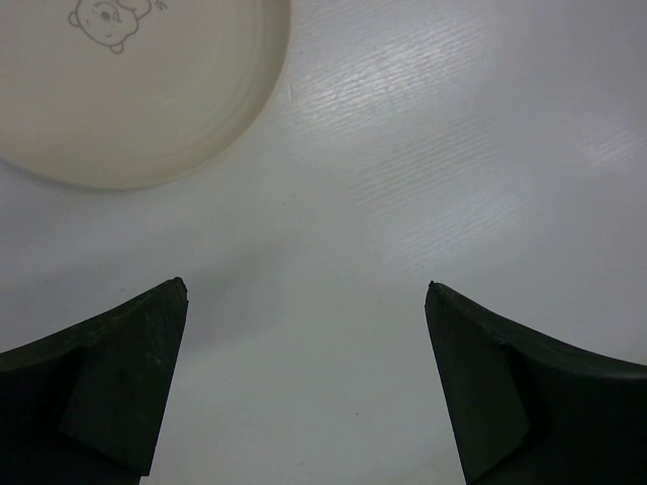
The surface at <411, 276> sits 12.1 inches from the camera.
Looking through the camera, the surface at <319, 397> is about 12.4 inches away.
As for the surface at <97, 215> and the surface at <206, 437>, the farther away is the surface at <206, 437>.
The z-distance from the camera to the surface at <98, 452> is 3.5 inches.
